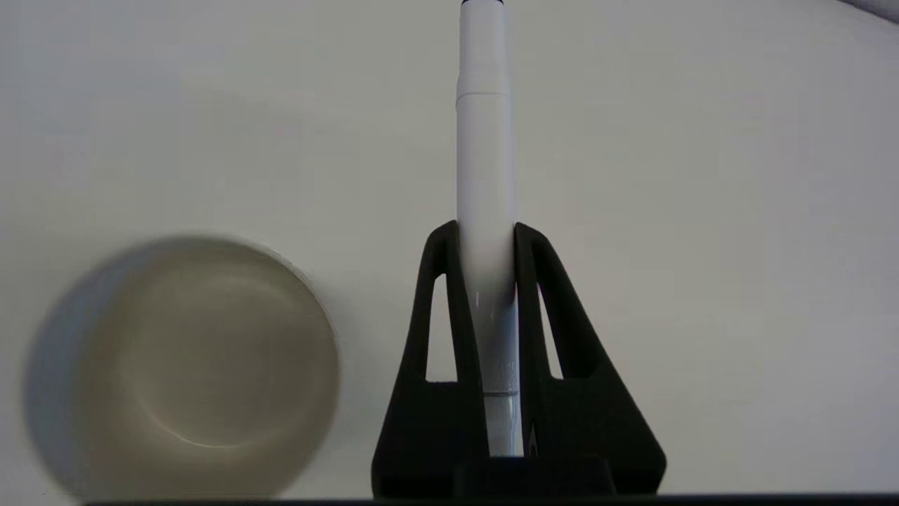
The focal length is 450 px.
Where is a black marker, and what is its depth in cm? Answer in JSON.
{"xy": [484, 169], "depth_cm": 12.2}
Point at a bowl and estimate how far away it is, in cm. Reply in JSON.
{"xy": [189, 365], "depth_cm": 22.1}
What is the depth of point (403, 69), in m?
0.27
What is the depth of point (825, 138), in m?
0.33
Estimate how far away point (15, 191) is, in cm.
21.7
